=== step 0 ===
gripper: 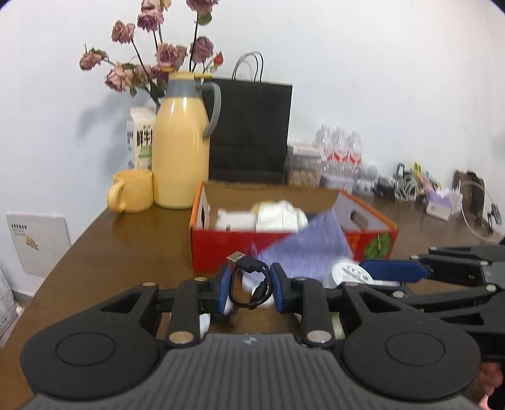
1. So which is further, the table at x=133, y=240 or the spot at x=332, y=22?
The spot at x=332, y=22.
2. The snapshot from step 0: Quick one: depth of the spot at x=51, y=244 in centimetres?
73.8 centimetres.
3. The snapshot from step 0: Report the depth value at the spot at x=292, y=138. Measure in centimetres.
76.8 centimetres.
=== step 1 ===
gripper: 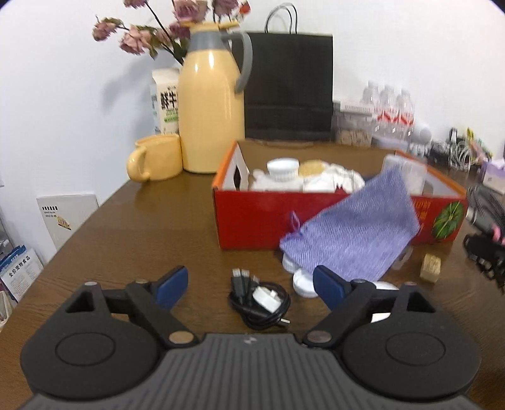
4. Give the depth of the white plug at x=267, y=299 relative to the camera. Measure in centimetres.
16.3 centimetres.
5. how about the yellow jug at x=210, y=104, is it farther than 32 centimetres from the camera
Yes.
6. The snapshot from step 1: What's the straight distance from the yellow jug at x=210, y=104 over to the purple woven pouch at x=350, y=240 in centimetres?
34.1 centimetres.
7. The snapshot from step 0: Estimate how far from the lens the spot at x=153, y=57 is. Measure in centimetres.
59.3 centimetres.
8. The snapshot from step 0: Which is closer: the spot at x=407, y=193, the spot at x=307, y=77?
The spot at x=307, y=77.
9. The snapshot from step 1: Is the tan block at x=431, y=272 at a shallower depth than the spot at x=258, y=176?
Yes.
